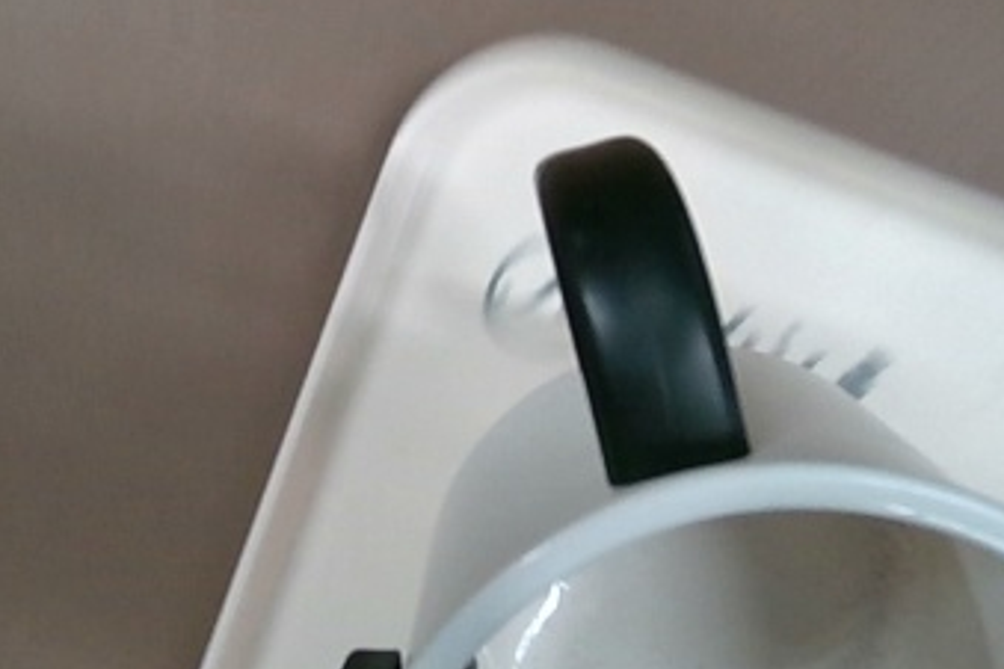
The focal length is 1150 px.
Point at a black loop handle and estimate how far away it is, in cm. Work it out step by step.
Position in the image: (641, 309)
Endpoints: (600, 144), (682, 471)
Apparent span = sqrt((682 - 600)^2 + (471 - 144)^2) = 337 px
Real span: about 3.4 cm
Depth = focal length * real span / apparent span = 1150 * 3.4 / 337 = 11.6 cm
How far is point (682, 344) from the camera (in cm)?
11.2
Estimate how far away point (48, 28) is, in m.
0.25
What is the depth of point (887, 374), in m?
0.25
